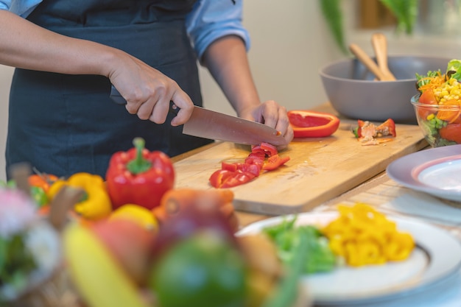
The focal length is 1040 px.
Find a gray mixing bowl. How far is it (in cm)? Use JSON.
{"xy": [377, 94], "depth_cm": 194.1}
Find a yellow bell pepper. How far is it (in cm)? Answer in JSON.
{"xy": [90, 197], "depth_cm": 132.5}
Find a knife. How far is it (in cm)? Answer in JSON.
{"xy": [222, 125], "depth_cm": 174.0}
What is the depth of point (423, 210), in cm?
144.4
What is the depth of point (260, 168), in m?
1.647
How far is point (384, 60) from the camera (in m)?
2.138
